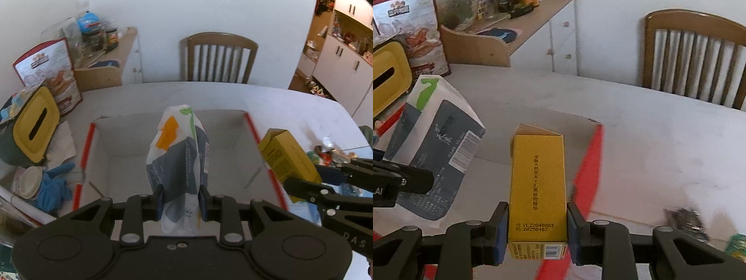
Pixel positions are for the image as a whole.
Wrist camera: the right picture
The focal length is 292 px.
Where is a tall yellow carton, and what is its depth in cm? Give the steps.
Position in the image: (538, 184)
Edges: (509, 192), (566, 192)
Size in pixels = 566 - 509 = 57 px
True size ~ 2.7 cm
Distance from the camera = focal length * true size / size in pixels = 292 * 2.7 / 57 = 13.8 cm
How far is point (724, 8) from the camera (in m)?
0.829
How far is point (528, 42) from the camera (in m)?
0.744
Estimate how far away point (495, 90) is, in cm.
57.7
